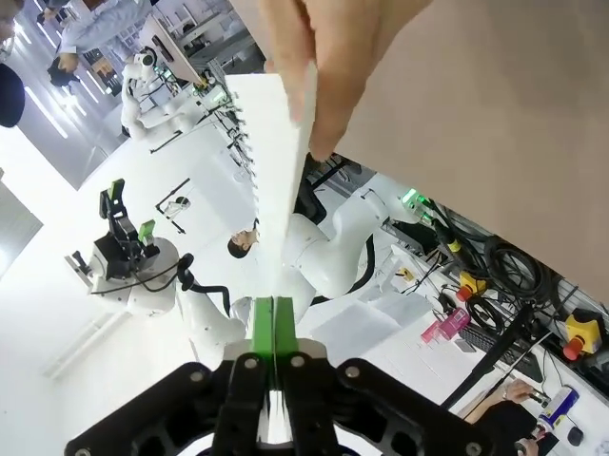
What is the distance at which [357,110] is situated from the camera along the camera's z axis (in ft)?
1.888

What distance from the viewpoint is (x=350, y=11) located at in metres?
0.112

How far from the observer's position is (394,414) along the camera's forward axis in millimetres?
83

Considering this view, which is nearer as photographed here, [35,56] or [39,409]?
[39,409]

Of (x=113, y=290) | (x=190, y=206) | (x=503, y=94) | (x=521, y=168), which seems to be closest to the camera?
(x=503, y=94)

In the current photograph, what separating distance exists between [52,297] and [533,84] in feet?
15.578

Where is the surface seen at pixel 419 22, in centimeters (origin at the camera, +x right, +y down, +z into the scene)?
(12.0, -22.5, 29.9)

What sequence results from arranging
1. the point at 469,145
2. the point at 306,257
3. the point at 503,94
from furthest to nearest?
1. the point at 306,257
2. the point at 469,145
3. the point at 503,94

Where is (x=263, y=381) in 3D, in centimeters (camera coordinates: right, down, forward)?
(-1.2, 4.2, 9.4)

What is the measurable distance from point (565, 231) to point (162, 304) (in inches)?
26.18

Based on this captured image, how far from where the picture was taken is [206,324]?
0.823 meters

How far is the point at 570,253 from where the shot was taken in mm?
333

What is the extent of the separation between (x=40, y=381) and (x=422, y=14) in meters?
5.145

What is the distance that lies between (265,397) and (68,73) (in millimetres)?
2354

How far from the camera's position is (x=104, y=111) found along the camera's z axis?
528.4 cm

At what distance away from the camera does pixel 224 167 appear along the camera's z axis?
256.9cm

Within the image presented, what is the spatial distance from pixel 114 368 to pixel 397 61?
14.427 ft

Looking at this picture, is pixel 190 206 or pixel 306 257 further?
pixel 190 206

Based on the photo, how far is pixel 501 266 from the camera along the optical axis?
2.498 feet

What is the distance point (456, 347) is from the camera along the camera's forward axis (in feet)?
4.309

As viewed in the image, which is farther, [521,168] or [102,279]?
[102,279]

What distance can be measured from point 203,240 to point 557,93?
2876 mm

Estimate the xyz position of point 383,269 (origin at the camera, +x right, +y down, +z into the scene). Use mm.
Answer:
(311, 128, 1333)
